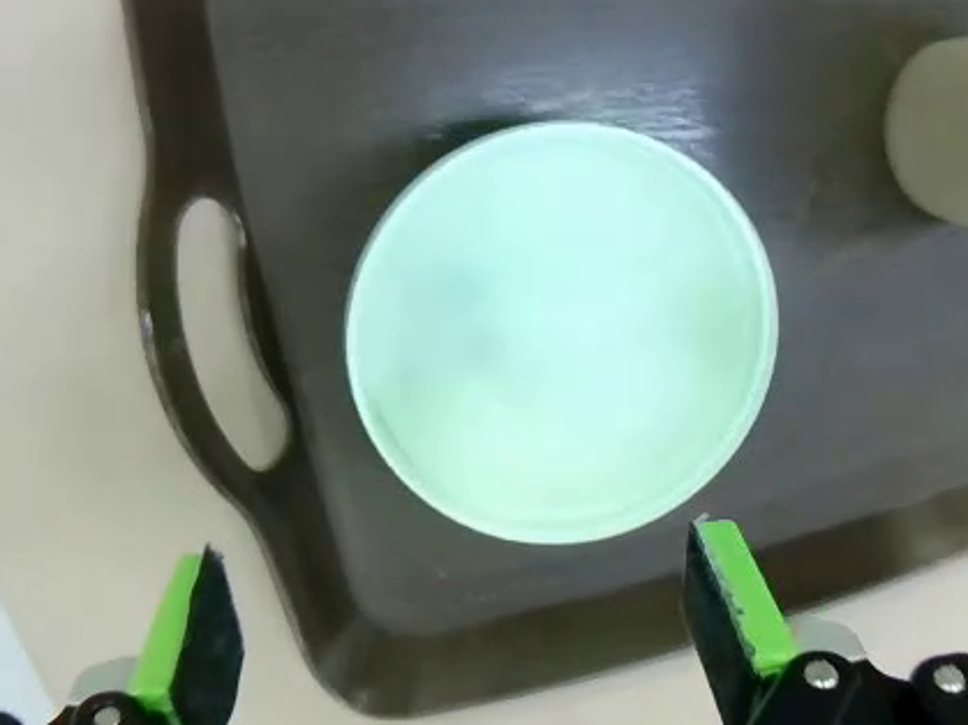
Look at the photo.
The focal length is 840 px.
Width-wise, the green bowl seen at <560, 329> comes in at 116 mm.
The camera sees the green bowl seen at <560, 329> at a depth of 262 mm.
